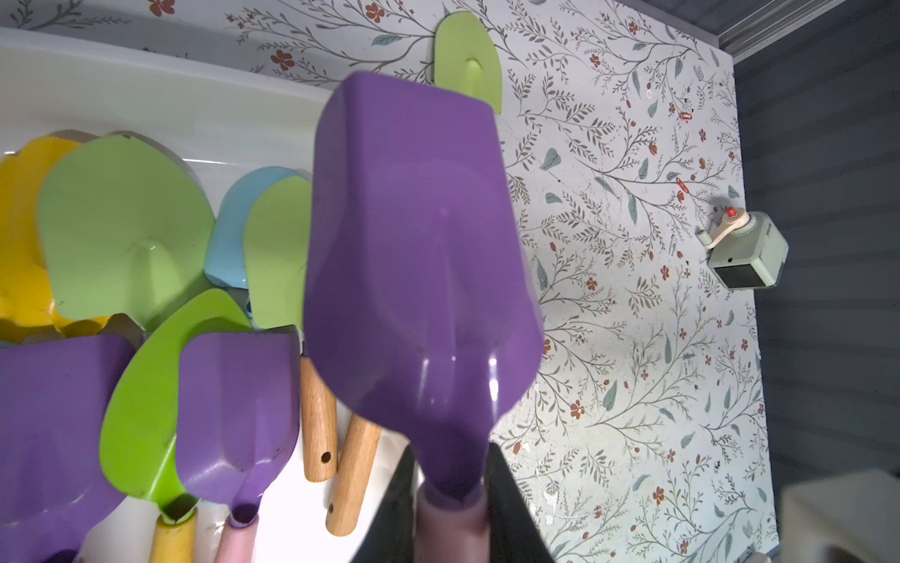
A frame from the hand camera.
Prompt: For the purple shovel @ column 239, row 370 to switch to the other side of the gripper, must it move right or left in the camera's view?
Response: right

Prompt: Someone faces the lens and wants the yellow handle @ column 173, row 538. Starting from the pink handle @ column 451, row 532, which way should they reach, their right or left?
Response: right

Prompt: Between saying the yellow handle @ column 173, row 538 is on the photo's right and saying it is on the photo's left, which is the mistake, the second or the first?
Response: the first

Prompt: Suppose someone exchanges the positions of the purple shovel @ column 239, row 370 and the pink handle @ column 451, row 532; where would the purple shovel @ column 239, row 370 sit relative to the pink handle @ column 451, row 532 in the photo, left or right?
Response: right

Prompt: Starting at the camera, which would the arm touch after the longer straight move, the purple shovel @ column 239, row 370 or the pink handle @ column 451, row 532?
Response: the purple shovel

